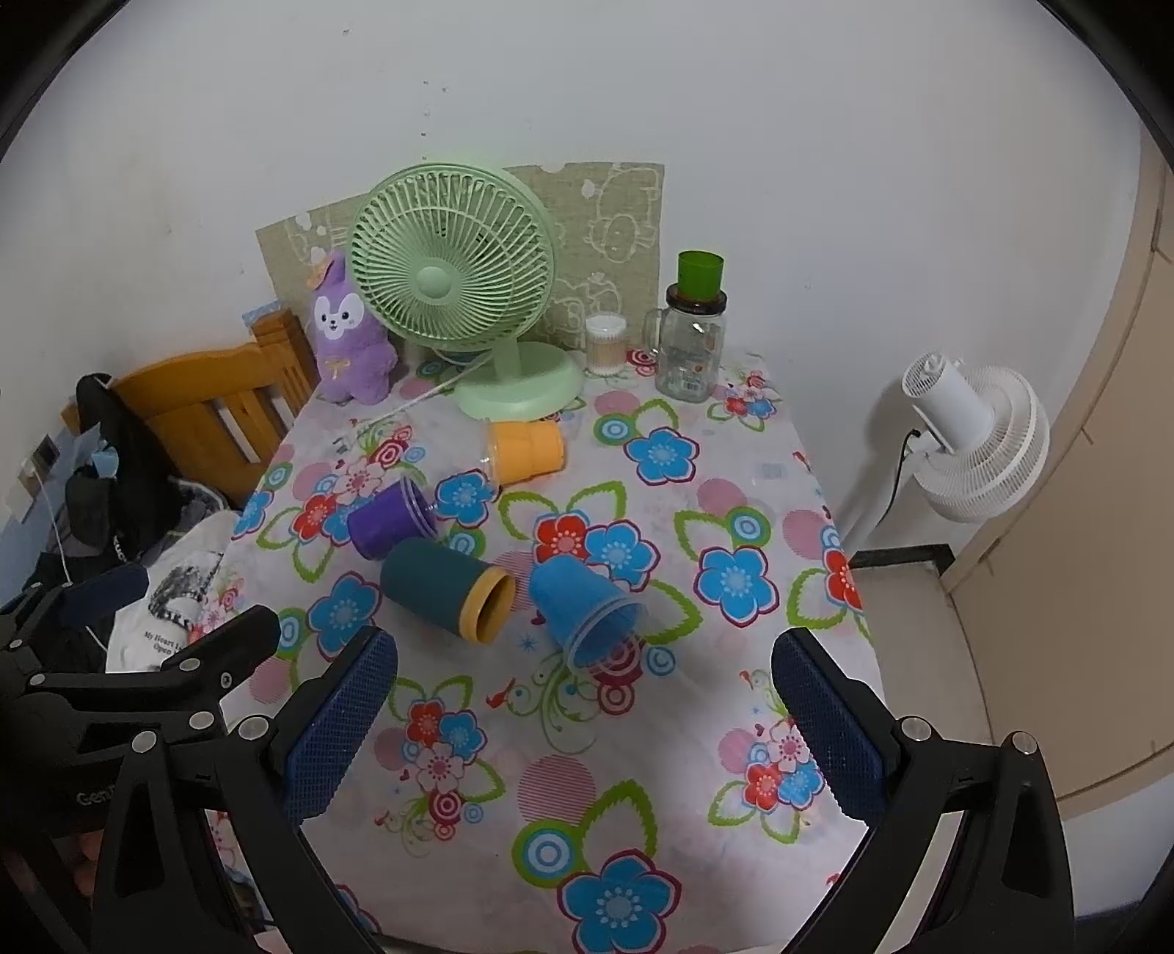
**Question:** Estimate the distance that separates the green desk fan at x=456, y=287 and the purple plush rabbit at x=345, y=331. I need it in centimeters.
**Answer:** 26.2cm

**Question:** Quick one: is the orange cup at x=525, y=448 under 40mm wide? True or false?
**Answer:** false

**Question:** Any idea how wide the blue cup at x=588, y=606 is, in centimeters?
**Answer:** 6.1cm

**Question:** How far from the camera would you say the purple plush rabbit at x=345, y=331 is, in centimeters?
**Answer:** 52.9cm

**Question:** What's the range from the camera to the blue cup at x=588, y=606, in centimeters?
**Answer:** 31.5cm

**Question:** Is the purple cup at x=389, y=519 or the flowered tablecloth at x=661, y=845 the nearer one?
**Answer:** the flowered tablecloth

